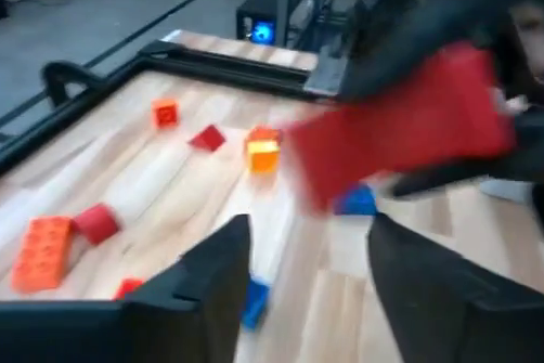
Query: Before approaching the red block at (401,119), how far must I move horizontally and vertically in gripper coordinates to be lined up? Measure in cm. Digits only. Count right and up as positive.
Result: (2.8, 3.4)
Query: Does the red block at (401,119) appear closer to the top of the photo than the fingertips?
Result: yes
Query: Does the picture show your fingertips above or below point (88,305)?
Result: above
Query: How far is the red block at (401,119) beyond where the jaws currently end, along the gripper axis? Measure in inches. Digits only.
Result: 0.4
